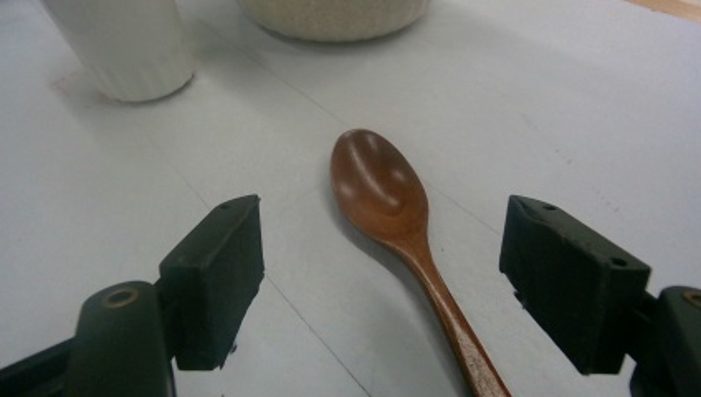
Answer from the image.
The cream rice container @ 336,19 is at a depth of 23.7 centimeters.
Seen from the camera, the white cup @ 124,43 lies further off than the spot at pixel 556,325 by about 11.6 centimeters.
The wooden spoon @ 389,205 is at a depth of 16.1 centimeters.
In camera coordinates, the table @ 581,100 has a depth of 23.6 centimeters.
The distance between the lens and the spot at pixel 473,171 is 19.6 centimeters.
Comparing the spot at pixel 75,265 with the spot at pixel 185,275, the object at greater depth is the spot at pixel 75,265.
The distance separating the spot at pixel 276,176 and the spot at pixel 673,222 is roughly 20.3 centimeters.
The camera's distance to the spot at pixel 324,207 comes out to 18.0 centimeters.
